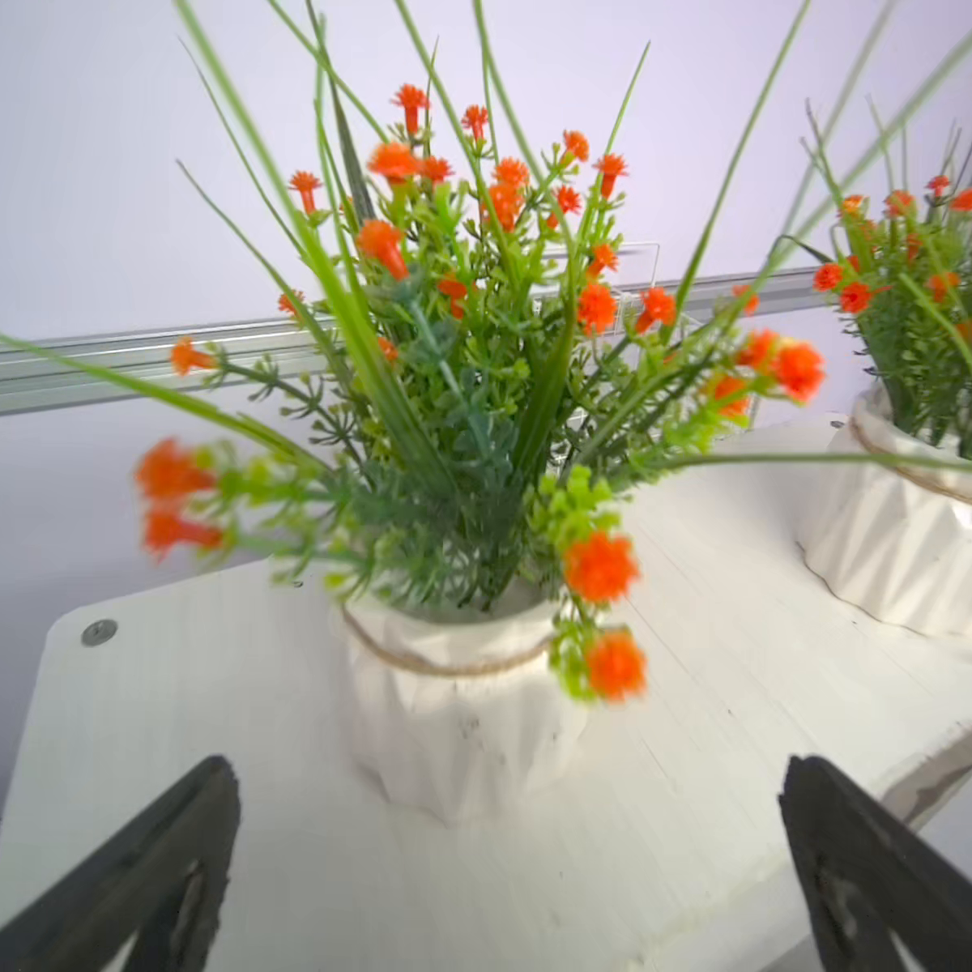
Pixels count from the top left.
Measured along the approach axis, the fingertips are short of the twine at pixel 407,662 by 45 mm.
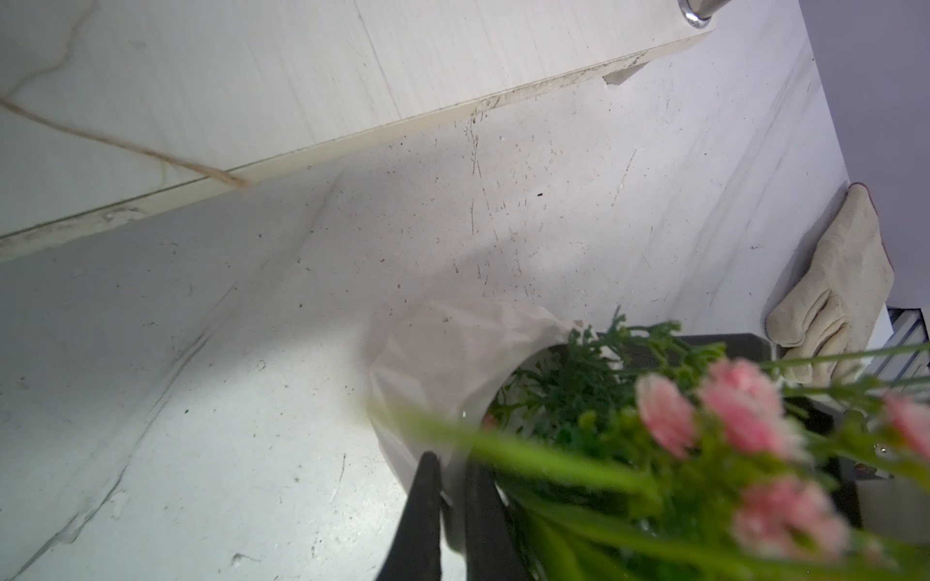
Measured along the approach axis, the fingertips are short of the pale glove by 209 mm.
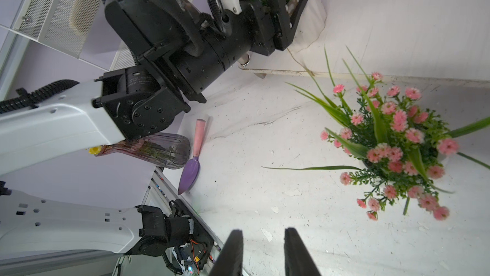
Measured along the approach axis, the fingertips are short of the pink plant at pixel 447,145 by 47 mm.
